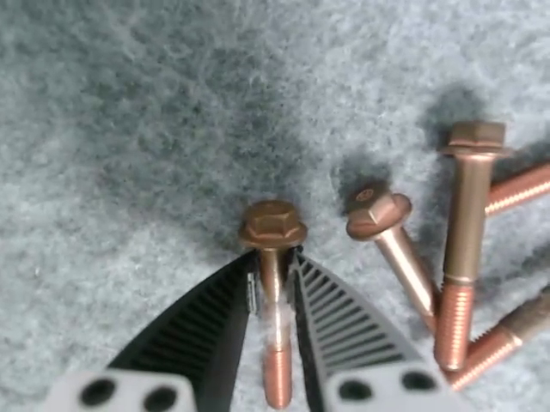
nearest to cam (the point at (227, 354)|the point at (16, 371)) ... point at (227, 354)
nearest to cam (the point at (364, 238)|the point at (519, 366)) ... point at (364, 238)
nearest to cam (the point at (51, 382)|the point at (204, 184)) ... point at (204, 184)
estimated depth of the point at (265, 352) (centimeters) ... 12.6
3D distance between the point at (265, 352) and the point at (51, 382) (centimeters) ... 7.8
